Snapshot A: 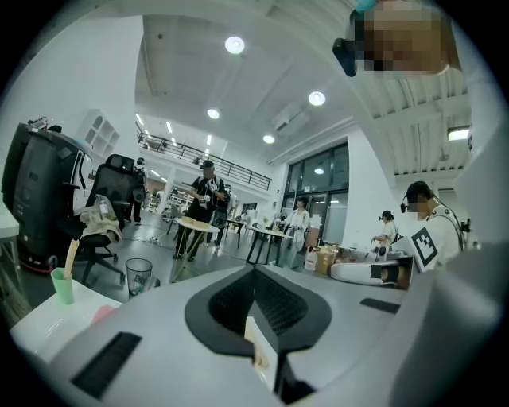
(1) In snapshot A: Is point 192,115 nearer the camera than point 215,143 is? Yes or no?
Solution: yes
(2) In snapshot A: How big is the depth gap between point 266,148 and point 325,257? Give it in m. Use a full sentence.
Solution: Depth-wise, point 266,148 exceeds point 325,257 by 4.24 m.
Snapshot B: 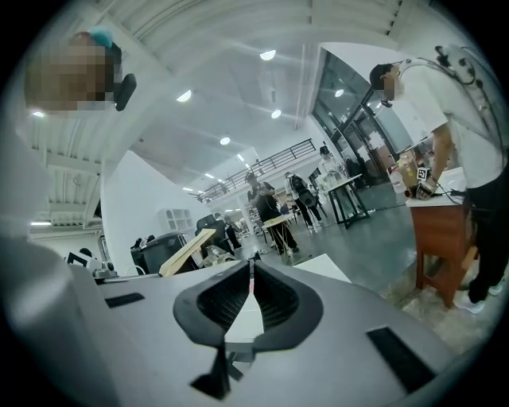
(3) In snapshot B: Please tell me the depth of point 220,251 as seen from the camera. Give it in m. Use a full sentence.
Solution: Point 220,251 sits 1.65 m from the camera.
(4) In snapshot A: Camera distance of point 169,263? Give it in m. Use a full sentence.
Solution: The z-distance from the camera to point 169,263 is 1.39 m.
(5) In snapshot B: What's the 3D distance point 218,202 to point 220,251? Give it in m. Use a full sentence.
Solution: The distance from point 218,202 to point 220,251 is 5.74 m.
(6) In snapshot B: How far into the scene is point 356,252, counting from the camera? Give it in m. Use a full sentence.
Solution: The range from the camera to point 356,252 is 1.06 m.
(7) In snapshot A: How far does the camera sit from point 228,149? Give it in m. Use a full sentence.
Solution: Along the camera's viewing axis, point 228,149 is 6.65 m out.
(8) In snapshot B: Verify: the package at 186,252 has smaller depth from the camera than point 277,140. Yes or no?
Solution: yes
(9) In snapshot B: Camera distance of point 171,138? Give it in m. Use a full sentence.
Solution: From the lens, point 171,138 is about 4.68 m away.
